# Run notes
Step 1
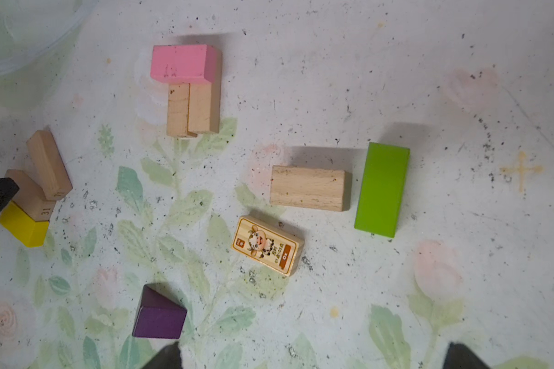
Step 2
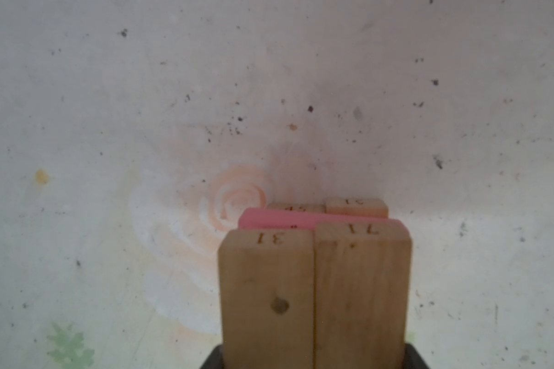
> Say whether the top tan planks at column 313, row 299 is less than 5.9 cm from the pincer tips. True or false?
true
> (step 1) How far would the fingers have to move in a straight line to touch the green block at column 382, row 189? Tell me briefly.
approx 14.3 cm
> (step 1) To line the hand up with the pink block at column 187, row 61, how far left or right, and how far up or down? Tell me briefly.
10.9 cm left and 5.7 cm up in the gripper's frame.
